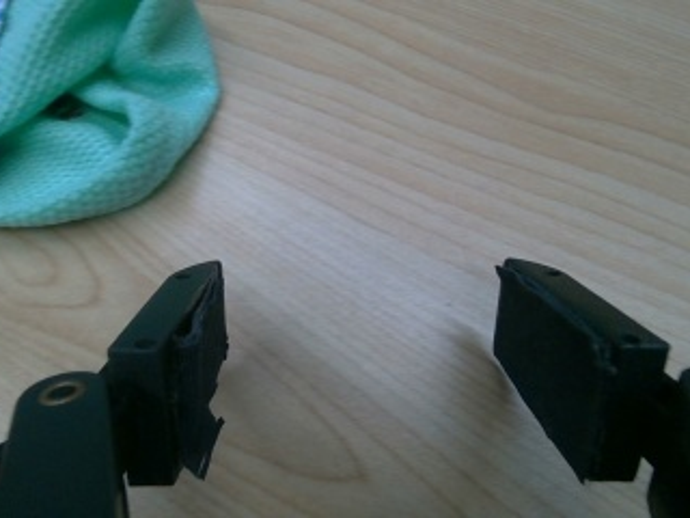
Ranking point <182, 456> and point <333, 314> by distance from the camera, which comes out farther?
a. point <333, 314>
b. point <182, 456>
a. point <333, 314>

Distance of point <266, 450> from camera < 200 mm?
a. No
b. Yes
b. Yes

How far does point <238, 387> lie from the point of view of this shot?
a. 159 mm
b. 105 mm
b. 105 mm

whats closer to the camera point <229, 162> or point <281, 445>
a. point <229, 162>
b. point <281, 445>
b. point <281, 445>

Quick one: depth of point <484, 497>?
a. 11 mm
b. 97 mm
c. 46 mm
d. 22 mm
b. 97 mm

Can you measure point <266, 450> to point <281, 445>, in millimetres? A rough figure will do.
3 mm.

